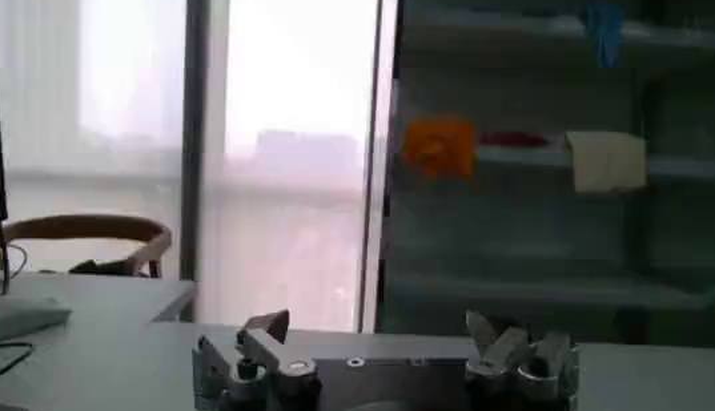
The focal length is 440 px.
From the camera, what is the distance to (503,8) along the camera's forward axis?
1.514 metres

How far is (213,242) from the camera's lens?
1.740 meters

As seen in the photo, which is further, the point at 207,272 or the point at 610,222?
the point at 207,272

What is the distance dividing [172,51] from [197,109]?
0.810ft

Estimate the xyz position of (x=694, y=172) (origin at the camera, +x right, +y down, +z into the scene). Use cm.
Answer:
(91.0, -9.0, 118.8)

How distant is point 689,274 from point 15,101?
2.506 m

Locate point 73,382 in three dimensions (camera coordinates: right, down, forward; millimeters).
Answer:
(-284, 177, 430)

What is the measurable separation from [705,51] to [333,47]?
1155 mm

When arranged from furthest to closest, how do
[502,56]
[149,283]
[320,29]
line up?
1. [320,29]
2. [502,56]
3. [149,283]

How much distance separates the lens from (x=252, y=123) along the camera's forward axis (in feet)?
5.578

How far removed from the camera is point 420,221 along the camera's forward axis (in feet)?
4.976

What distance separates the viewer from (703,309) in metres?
1.236

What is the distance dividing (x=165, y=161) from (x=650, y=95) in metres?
1.776

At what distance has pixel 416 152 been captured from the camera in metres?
1.121

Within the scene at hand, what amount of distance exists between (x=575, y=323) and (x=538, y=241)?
320mm

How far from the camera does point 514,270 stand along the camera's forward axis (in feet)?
4.361

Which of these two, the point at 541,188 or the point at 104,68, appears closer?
the point at 541,188

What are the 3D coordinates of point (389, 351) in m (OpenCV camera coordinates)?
(0.040, 0.186, 0.556)

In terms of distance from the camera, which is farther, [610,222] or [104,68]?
[104,68]

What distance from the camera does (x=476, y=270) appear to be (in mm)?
1295

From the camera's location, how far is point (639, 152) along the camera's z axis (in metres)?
1.157

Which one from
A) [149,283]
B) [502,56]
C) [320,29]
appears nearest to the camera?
[149,283]

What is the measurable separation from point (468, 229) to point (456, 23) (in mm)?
683
